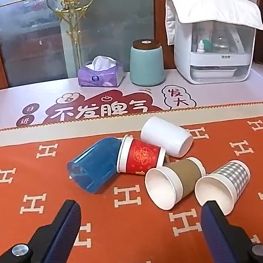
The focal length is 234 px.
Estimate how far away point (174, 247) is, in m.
0.319
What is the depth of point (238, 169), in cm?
36.4
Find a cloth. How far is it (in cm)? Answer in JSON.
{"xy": [218, 8], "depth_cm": 59.4}
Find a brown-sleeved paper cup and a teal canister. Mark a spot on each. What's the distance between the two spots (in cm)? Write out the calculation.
Brown-sleeved paper cup: pixel (173, 182), depth ≈ 33.6 cm
Teal canister: pixel (146, 61), depth ≈ 68.8 cm
Offset in the image plane ≈ 30.7 cm
Depth offset = 68.8 - 33.6 = 35.2 cm
Distance = √(offset in the image plane² + depth offset²) = √(30.7² + 35.2²) = 46.7 cm
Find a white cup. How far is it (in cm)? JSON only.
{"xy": [166, 136], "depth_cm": 45.1}
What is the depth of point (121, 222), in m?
0.356
